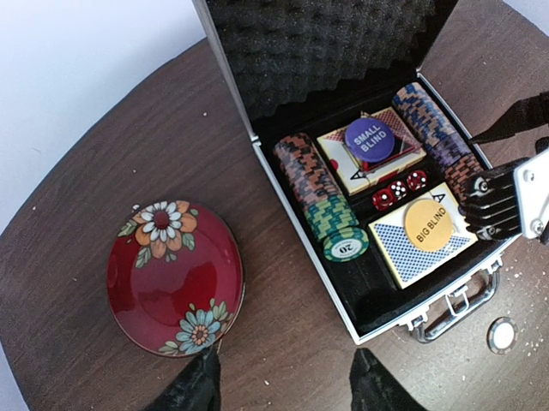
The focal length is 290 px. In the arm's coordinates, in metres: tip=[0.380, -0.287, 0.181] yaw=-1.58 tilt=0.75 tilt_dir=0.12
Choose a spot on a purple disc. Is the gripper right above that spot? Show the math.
Purple disc: at (369, 137)
Spot straight below the gripper: (307, 328)
Gap right in the picture ~ 0.063 m
Gap up in the picture ~ 0.168 m
Picture right, in the arm's axes = (cos(yaw), sin(yaw)) = (cos(-1.58), sin(-1.58)) = (-0.009, -1.000)
Picture up, in the arm's axes = (-sin(yaw), cos(yaw)) = (1.000, -0.009)
Move = gap right * picture right + gap up * picture up = 0.063 * (-0.009, -1.000) + 0.168 * (1.000, -0.009) = (0.167, -0.065) m
New position = tip + move = (0.380, -0.287) + (0.167, -0.065) = (0.547, -0.352) m
Distance to move = sqrt(0.167**2 + (-0.065)**2) = 0.179 m
Lined up (within 0.02 m)? 0.179 >= 0.02, so no
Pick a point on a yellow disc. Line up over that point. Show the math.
Yellow disc: at (427, 222)
Spot straight below the gripper: (307, 328)
Gap right in the picture ~ 0.110 m
Gap up in the picture ~ 0.088 m
Picture right, in the arm's axes = (cos(yaw), sin(yaw)) = (cos(-1.58), sin(-1.58)) = (-0.009, -1.000)
Picture up, in the arm's axes = (-sin(yaw), cos(yaw)) = (1.000, -0.009)
Move = gap right * picture right + gap up * picture up = 0.110 * (-0.009, -1.000) + 0.088 * (1.000, -0.009) = (0.087, -0.111) m
New position = tip + move = (0.380, -0.287) + (0.087, -0.111) = (0.467, -0.398) m
Distance to move = sqrt(0.087**2 + (-0.111)**2) = 0.141 m
Lined up to begin with (within 0.02 m)? 0.141 >= 0.02, so no
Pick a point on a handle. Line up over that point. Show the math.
Handle: at (456, 312)
Spot straight below the gripper: (307, 328)
Gap right in the picture ~ 0.142 m
Gap up in the picture ~ 0.005 m
Picture right, in the arm's axes = (cos(yaw), sin(yaw)) = (cos(-1.58), sin(-1.58)) = (-0.009, -1.000)
Picture up, in the arm's axes = (-sin(yaw), cos(yaw)) = (1.000, -0.009)
Move = gap right * picture right + gap up * picture up = 0.142 * (-0.009, -1.000) + 0.005 * (1.000, -0.009) = (0.004, -0.142) m
New position = tip + move = (0.380, -0.287) + (0.004, -0.142) = (0.384, -0.429) m
Distance to move = sqrt(0.004**2 + (-0.142)**2) = 0.142 m
Lined up to begin with (within 0.02 m)? 0.142 >= 0.02, so no
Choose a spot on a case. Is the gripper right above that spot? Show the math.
Case: at (372, 306)
Spot straight below the gripper: (307, 328)
Gap right in the picture ~ 0.058 m
Gap up in the picture ~ 0.020 m
Picture right, in the arm's axes = (cos(yaw), sin(yaw)) = (cos(-1.58), sin(-1.58)) = (-0.009, -1.000)
Picture up, in the arm's axes = (-sin(yaw), cos(yaw)) = (1.000, -0.009)
Move = gap right * picture right + gap up * picture up = 0.058 * (-0.009, -1.000) + 0.020 * (1.000, -0.009) = (0.019, -0.058) m
New position = tip + move = (0.380, -0.287) + (0.019, -0.058) = (0.399, -0.345) m
Distance to move = sqrt(0.019**2 + (-0.058)**2) = 0.061 m
Lined up (within 0.02 m)? 0.061 >= 0.02, so no
